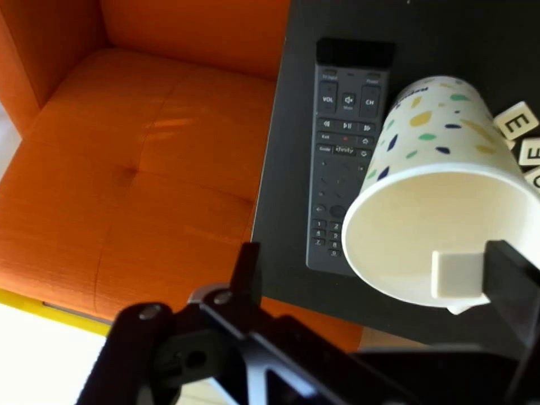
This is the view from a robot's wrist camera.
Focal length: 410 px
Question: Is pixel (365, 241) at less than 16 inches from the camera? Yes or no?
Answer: yes

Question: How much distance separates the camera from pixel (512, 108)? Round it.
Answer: 9 inches

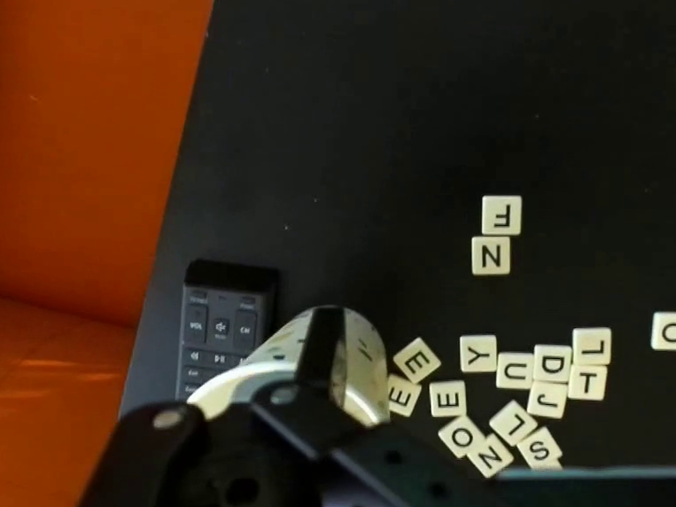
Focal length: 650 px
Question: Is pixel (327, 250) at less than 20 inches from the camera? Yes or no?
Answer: yes

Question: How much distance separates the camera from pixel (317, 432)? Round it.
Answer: 4 inches

